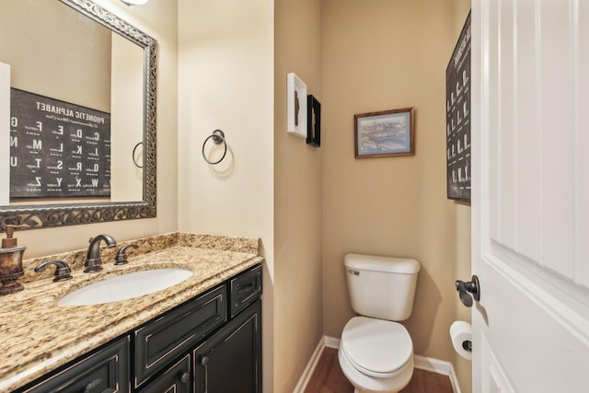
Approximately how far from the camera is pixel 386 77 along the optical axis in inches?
74.4

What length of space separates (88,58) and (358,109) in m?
1.61

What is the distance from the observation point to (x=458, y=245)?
1536mm

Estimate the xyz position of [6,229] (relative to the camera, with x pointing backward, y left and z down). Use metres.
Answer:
(-0.82, 0.90, 0.10)

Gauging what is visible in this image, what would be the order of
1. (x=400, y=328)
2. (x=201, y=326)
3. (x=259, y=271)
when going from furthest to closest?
(x=400, y=328), (x=259, y=271), (x=201, y=326)

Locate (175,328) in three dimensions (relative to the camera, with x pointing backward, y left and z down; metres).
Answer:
(-0.80, 0.37, 0.41)

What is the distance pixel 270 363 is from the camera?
130cm

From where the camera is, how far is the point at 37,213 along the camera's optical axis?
933mm

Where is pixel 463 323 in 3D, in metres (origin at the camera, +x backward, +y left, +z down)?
(-0.96, -0.62, 0.47)

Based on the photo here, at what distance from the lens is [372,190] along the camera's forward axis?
194cm

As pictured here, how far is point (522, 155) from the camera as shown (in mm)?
471

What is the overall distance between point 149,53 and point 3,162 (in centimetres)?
81

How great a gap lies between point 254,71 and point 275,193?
616mm

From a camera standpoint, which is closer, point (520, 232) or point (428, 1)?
point (520, 232)

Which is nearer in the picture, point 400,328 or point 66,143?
point 66,143

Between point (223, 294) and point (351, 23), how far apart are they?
2.07m

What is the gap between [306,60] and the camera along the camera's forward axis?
1.71 metres

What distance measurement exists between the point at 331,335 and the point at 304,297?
63 centimetres

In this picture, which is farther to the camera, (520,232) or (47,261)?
(47,261)

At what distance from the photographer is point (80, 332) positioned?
0.58m

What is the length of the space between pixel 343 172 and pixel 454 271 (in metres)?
0.99

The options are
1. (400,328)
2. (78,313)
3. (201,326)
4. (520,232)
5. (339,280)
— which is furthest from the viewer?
(339,280)

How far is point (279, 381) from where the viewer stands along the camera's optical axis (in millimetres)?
1355
